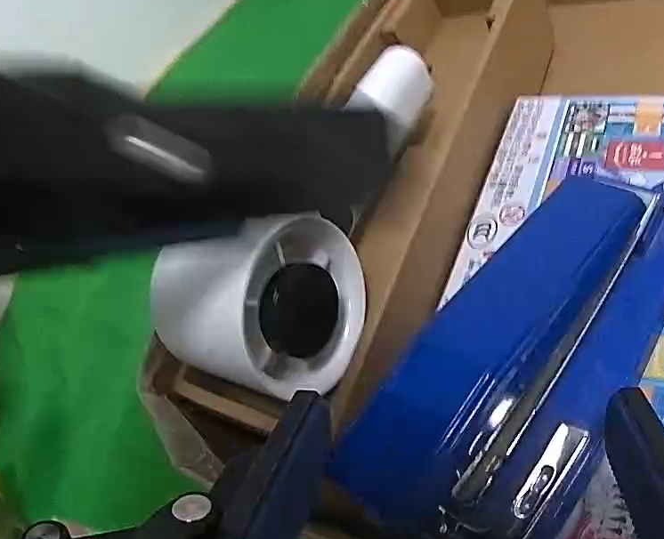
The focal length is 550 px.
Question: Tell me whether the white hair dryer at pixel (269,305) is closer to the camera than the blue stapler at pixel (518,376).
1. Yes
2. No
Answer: 2

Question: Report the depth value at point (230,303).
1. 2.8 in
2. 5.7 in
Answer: 2

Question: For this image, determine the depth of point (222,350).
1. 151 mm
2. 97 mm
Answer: 1

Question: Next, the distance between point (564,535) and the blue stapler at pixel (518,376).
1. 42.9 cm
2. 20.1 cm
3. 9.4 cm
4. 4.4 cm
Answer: 4

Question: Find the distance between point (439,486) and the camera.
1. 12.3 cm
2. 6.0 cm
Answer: 1

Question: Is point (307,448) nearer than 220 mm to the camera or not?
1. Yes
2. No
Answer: 1

